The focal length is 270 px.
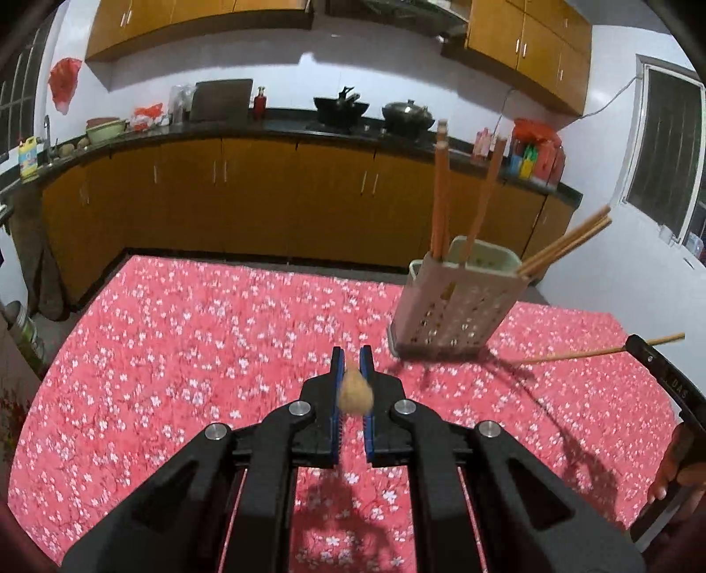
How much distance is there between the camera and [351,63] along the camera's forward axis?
131.8cm

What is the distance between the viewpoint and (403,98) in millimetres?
1486

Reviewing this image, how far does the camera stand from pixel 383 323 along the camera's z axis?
0.368 metres

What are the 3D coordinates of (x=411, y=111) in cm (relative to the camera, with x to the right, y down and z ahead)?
(32.9, -97.0, 125.9)

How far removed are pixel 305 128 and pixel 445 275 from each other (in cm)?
125.7

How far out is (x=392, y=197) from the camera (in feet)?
4.445

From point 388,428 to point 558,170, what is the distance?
227.8 centimetres

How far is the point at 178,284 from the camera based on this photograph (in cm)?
34.8

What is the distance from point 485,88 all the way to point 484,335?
6.712 ft

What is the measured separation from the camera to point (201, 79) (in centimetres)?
122.1

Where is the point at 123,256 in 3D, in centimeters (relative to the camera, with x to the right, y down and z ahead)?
(-150.4, -19.7, 130.9)

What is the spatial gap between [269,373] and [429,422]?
243mm

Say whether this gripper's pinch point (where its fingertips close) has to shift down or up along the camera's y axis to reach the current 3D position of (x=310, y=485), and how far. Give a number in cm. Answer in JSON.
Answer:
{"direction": "down", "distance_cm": 13.5}

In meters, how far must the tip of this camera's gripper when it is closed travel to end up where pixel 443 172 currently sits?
0.130

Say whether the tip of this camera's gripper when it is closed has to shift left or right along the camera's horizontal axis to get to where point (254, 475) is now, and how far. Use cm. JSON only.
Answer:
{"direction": "left", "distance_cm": 2.1}

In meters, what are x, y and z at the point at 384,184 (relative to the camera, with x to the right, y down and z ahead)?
(0.164, -0.513, 1.306)

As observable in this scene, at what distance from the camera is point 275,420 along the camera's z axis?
6.5cm

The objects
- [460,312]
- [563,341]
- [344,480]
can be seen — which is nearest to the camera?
[344,480]

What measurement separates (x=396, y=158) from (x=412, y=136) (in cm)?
30.7

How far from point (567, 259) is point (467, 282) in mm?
1990

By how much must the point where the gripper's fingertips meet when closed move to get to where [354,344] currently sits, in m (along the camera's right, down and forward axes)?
(0.002, 0.037, 0.200)

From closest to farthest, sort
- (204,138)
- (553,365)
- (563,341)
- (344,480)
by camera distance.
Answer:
(344,480) < (553,365) < (563,341) < (204,138)

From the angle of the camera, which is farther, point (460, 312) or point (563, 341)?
point (563, 341)

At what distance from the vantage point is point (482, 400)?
0.931 ft

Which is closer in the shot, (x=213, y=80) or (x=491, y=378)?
(x=491, y=378)

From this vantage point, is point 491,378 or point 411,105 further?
point 411,105

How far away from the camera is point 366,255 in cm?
155.9
